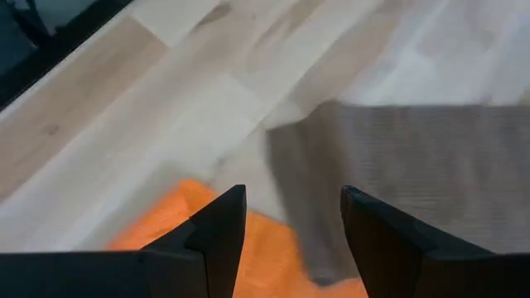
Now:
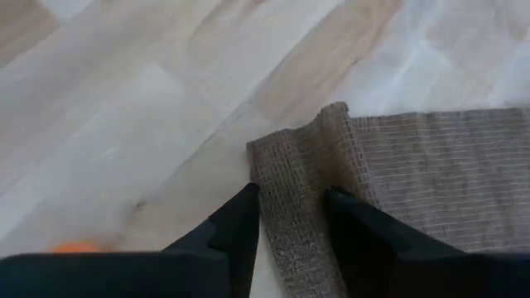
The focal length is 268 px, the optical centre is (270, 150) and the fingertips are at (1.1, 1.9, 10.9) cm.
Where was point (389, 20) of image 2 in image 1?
[389, 35]
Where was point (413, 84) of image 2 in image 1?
[401, 84]
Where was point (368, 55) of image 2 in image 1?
[372, 63]
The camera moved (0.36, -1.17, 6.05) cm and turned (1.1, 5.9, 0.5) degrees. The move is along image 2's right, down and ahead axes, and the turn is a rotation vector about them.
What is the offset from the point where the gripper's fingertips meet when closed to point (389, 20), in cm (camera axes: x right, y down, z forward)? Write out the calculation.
Match in image 1: (389, 35)
Lens distortion: small
Without the rotation = (389, 35) rotated by (-1.1, -5.9, -0.5) degrees = (356, 44)
Shift in x = 356 − 389 = -33 px
Pixels from centre = 356 − 270 = 86 px
Depth = (focal length × move right − pixels from centre × move ahead) ÷ shift = (268 × 0.36 − 86 × 6.05) ÷ (-33) = (96.48 − 520.3) ÷ (-33) = -423.82 ÷ (-33) = 12.8 cm
Right of the camera = (x − centre x) × depth ÷ focal length = (389 − 270) × 12.8 ÷ 268 = 5.7 cm
Down from the camera = (y − centre y) × depth ÷ focal length = (20 − 150) × 12.8 ÷ 268 = -6.2 cm
Offset = (right, down, depth) − fingertips = (5.7, -6.2, 12.8) − (1.1, 1.9, 10.9) = (4.6, -8.1, 1.9) cm
If I closed now, would that point be between the fingertips? no
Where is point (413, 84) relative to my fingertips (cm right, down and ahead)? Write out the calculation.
Match in image 1: (401, 84)
Lens distortion: small
Without the rotation = (401, 84) rotated by (-1.1, -5.9, -0.5) degrees = (367, 91)
Shift in x = 367 − 413 = -46 px
Pixels from centre = 367 − 270 = 97 px
Depth = (focal length × move right − pixels from centre × move ahead) ÷ shift = (268 × 0.36 − 97 × 6.05) ÷ (-46) = (96.48 − 586.85) ÷ (-46) = -490.37 ÷ (-46) = 10.7 cm
Right of the camera = (x − centre x) × depth ÷ focal length = (413 − 270) × 10.7 ÷ 268 = 5.7 cm
Down from the camera = (y − centre y) × depth ÷ focal length = (84 − 150) × 10.7 ÷ 268 = -2.6 cm
Offset = (right, down, depth) − fingertips = (5.7, -2.6, 10.7) − (1.1, 1.9, 10.9) = (4.6, -4.5, -0.2) cm
If I closed now, would that point be between the fingertips? no
